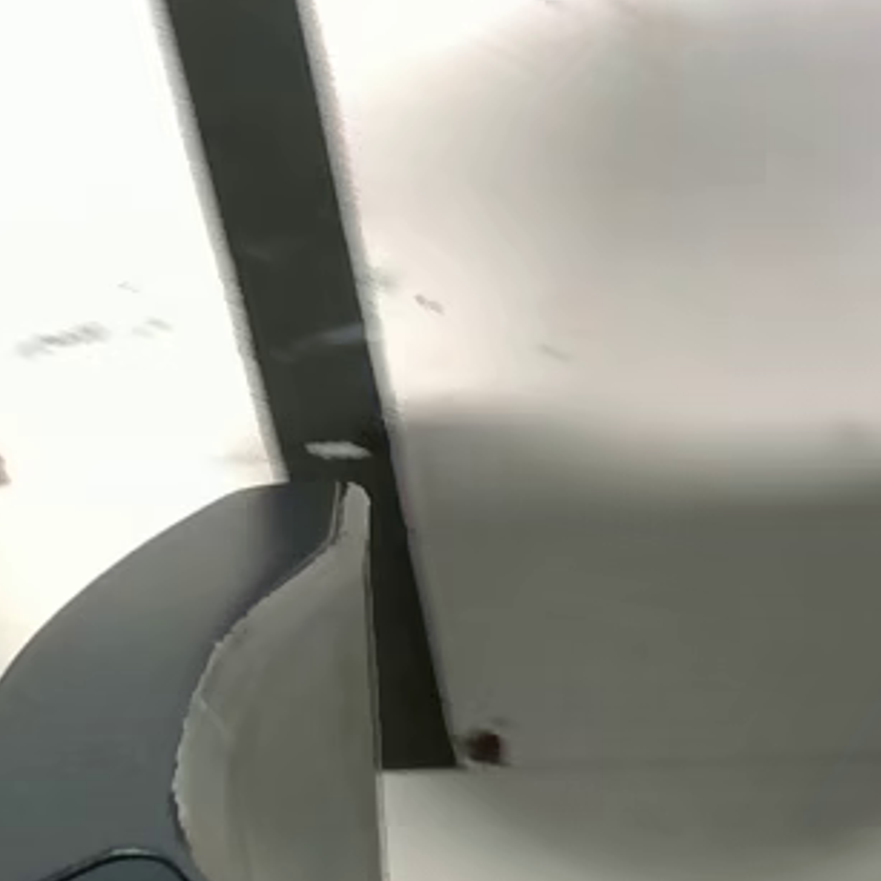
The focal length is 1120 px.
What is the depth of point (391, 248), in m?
0.16
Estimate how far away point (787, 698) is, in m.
0.19
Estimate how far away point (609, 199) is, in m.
0.15
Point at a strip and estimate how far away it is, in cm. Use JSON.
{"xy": [291, 256], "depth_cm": 16.2}
